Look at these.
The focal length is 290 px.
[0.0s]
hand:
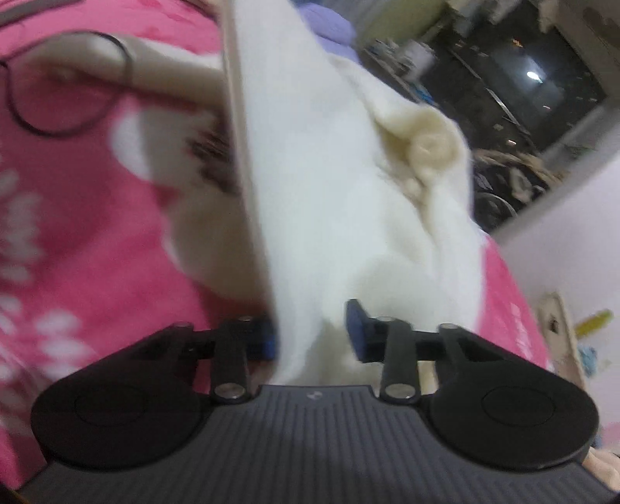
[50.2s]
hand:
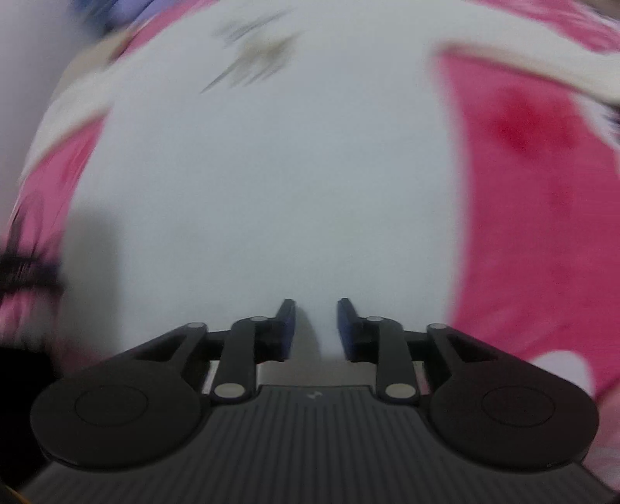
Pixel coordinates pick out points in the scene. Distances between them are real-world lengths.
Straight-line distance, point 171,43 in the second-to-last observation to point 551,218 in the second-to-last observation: 163.1 cm.
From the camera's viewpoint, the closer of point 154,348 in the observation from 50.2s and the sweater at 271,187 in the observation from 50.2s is point 154,348 in the observation from 50.2s.
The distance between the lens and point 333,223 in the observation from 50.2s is 15.2 cm.
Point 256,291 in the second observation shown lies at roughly 14.9 cm from the camera.
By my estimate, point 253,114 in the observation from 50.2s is 19.6 cm from the camera.
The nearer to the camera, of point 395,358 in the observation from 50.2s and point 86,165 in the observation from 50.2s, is point 395,358 in the observation from 50.2s.
